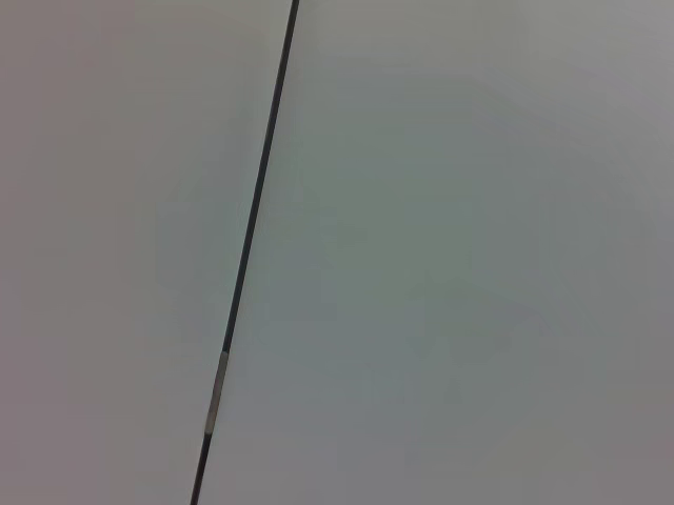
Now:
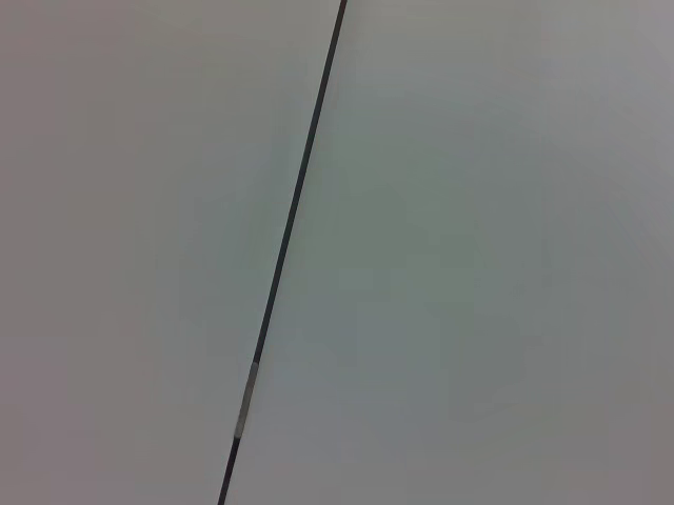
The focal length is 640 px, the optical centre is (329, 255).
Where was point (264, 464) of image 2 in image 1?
[238, 461]
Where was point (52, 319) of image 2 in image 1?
out of view
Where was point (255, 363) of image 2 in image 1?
[224, 352]
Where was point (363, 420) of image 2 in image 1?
[341, 409]
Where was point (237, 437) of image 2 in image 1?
[208, 433]
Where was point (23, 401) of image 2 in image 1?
out of view
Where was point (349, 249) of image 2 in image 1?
[319, 231]
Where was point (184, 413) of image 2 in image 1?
[151, 412]
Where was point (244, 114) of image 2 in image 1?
[202, 91]
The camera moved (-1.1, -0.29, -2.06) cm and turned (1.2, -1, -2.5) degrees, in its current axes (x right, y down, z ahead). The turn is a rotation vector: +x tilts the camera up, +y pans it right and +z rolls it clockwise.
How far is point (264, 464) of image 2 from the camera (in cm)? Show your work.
Match in image 1: (238, 461)
Lens distortion: small
Without the rotation = (238, 461) rotated by (-1.2, 1, 2.5) degrees = (240, 471)
Disparity in x = 240 − 264 = -24 px
Pixels from centre = 240 − 329 = -89 px
Depth = (focal length × move right − pixels from centre × move ahead) / disparity = (640 × (-1.1) − (-89) × (-2.06)) / (-24) = (-704 − 183.34) / (-24) = -887.34 / (-24) = 37.0 cm
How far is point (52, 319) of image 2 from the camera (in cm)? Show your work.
Match in image 1: out of view, so can't triangulate
Depth by eye ≈ 35.4 cm
